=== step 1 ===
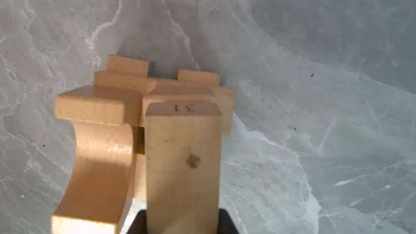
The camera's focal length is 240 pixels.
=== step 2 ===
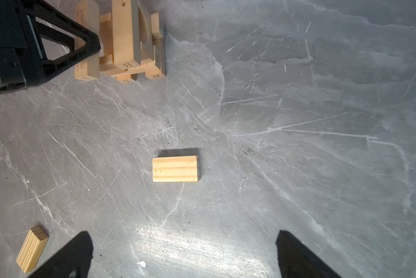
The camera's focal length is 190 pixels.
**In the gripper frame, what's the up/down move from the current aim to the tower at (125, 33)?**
Up: 8.6 cm.

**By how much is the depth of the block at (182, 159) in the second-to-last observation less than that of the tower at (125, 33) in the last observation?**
11.8 cm.

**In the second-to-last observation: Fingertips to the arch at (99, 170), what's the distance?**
4.8 cm.

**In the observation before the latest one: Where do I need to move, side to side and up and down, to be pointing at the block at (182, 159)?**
Right: 0.1 cm / up: 3.1 cm.

